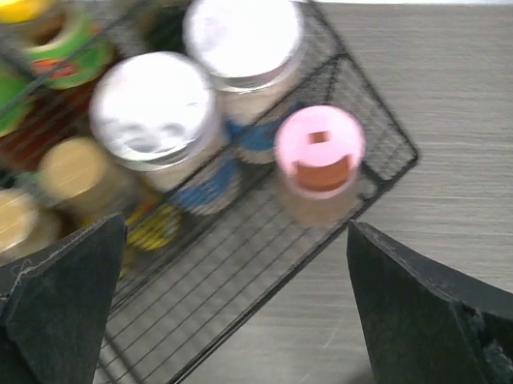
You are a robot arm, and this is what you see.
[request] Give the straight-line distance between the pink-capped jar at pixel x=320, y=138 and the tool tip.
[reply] The gap between the jaw tips and the pink-capped jar at pixel x=320, y=138 is about 10.1 cm.
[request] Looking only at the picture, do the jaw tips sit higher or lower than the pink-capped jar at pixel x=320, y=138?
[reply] In the picture, the jaw tips appear lower than the pink-capped jar at pixel x=320, y=138.
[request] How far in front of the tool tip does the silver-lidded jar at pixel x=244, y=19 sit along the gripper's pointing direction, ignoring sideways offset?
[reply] The axial distance from the jaws to the silver-lidded jar at pixel x=244, y=19 is 11.1 cm.
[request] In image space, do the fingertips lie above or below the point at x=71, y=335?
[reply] The fingertips appear above the point at x=71, y=335 in the image.
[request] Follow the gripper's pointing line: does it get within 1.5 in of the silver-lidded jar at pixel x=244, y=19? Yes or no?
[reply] yes
